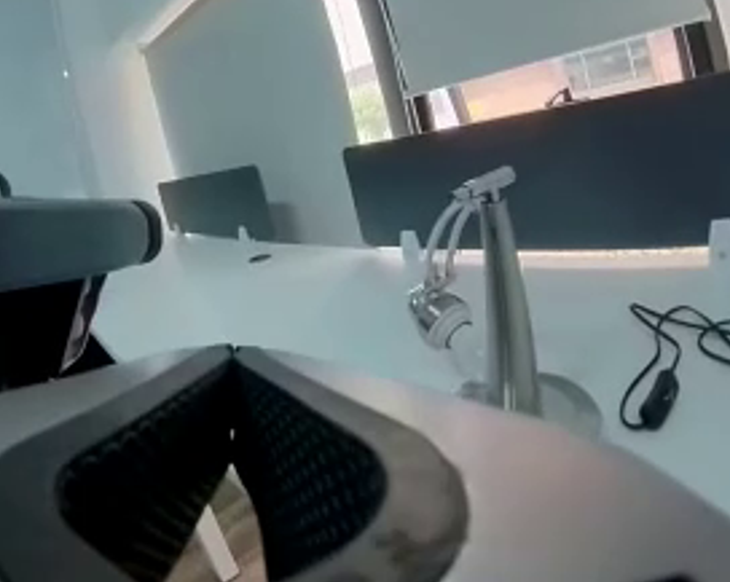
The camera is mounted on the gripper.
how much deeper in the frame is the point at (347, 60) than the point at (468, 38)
The point at (347, 60) is farther by 0.184 meters.
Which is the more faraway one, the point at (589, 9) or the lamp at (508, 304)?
The point at (589, 9), by depth.
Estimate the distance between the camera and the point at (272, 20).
Roughly 1.061 meters.
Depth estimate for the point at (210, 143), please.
It's about 1.516 meters away.
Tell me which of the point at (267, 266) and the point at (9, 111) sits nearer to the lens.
The nearer one is the point at (267, 266).
